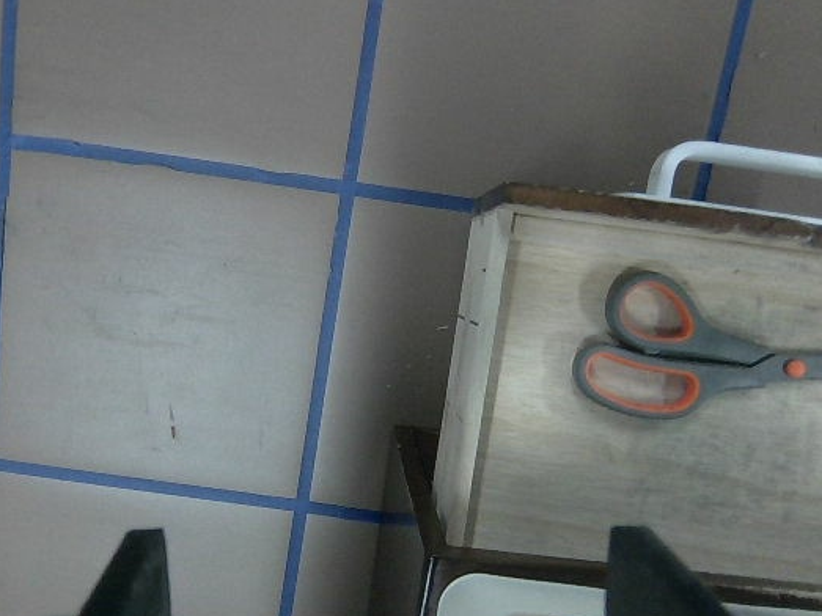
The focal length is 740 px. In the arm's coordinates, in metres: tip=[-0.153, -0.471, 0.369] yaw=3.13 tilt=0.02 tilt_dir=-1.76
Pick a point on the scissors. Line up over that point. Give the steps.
Scissors: pixel (676, 360)
Spot straight below the gripper: (361, 316)
Offset right in the picture ≈ 0.168 m
Offset up in the picture ≈ -0.011 m
Picture right, in the arm's axes = (cos(yaw), sin(yaw)) = (cos(3.13), sin(3.13)) = (-1.000, 0.012)
Picture up, in the arm's axes = (-sin(yaw), cos(yaw)) = (-0.012, -1.000)
Move = offset right * picture right + offset up * picture up = 0.168 * (-1.000, 0.012) + (-0.011) * (-0.012, -1.000) = (-0.168, 0.013) m
New position = tip + move = (-0.153, -0.471) + (-0.168, 0.013) = (-0.321, -0.458) m
Length of the move = sqrt((-0.168)^2 + 0.013^2) = 0.169 m
Already lined up (within 0.02 m)? 0.169 >= 0.02, so no
